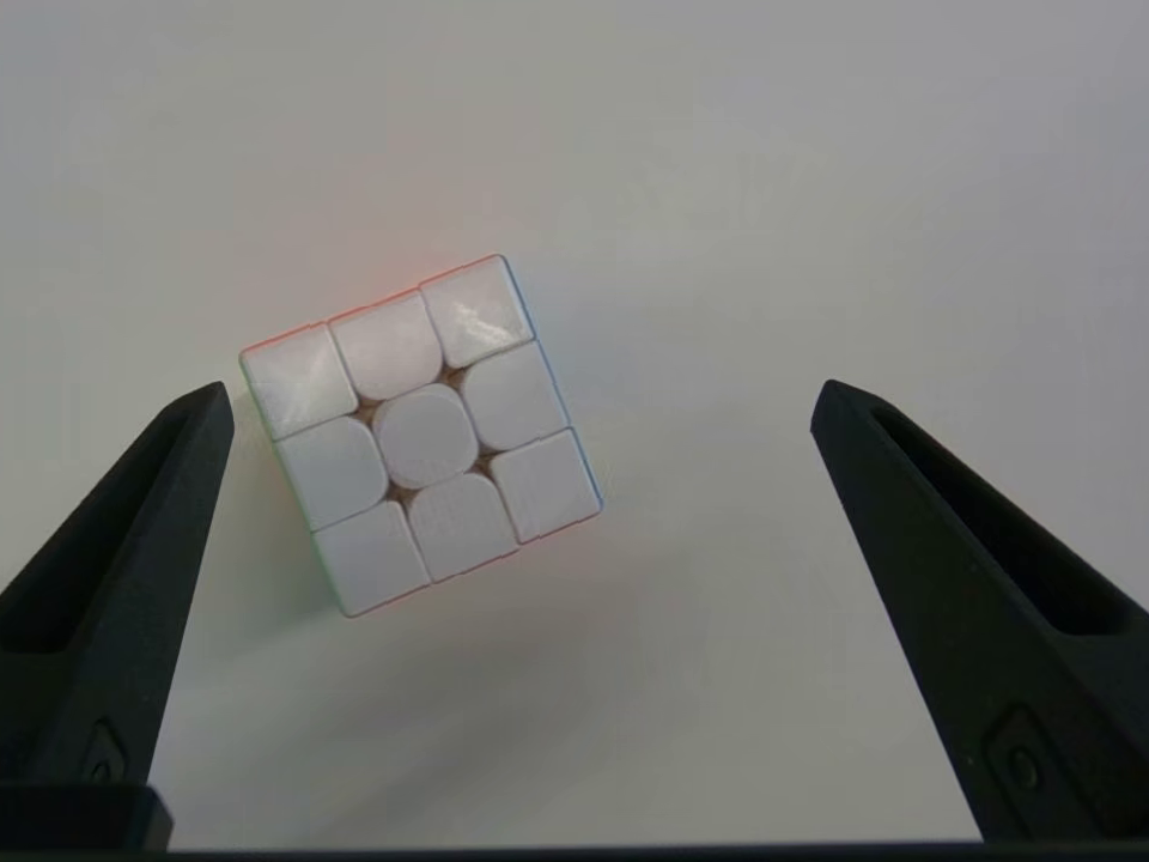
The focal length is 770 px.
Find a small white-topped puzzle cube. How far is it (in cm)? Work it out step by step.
Pixel: (407, 393)
Edge pixels: (371, 305), (475, 566)
Size in pixels = sqrt((475 - 371)^2 + (566 - 305)^2) = 281 px
Physical size ≈ 5.5 cm
Distance = focal length * physical size / size in pixels = 770 * 5.5 / 281 = 15.1 cm
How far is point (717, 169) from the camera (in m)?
0.219
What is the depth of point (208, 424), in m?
0.112
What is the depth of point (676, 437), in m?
0.216
